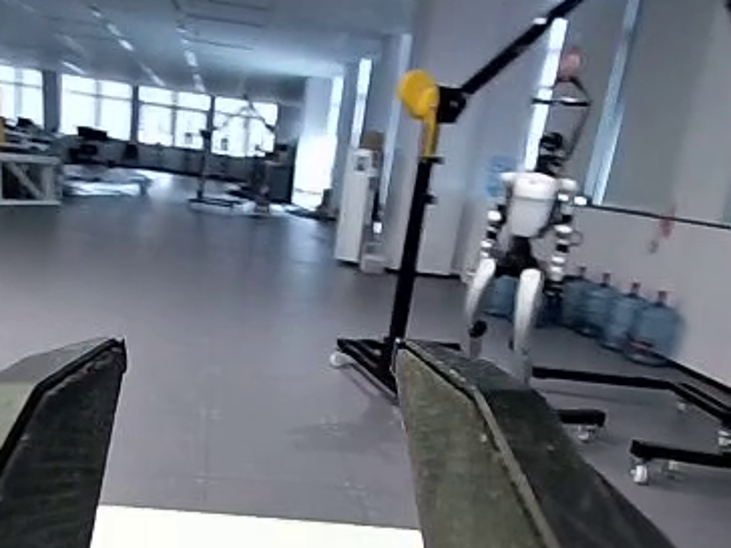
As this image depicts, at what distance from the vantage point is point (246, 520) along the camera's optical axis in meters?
0.487

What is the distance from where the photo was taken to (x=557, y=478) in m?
0.066

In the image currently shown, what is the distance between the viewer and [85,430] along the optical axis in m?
0.078

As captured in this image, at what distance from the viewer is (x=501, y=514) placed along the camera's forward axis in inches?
2.62

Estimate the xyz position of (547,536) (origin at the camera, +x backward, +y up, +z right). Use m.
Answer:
(-0.059, -0.025, 0.017)

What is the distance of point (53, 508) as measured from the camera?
6.7 centimetres

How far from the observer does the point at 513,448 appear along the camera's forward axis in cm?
6.9

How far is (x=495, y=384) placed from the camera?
0.261 ft

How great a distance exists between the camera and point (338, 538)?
1.604ft

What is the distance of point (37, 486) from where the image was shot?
6.3 cm
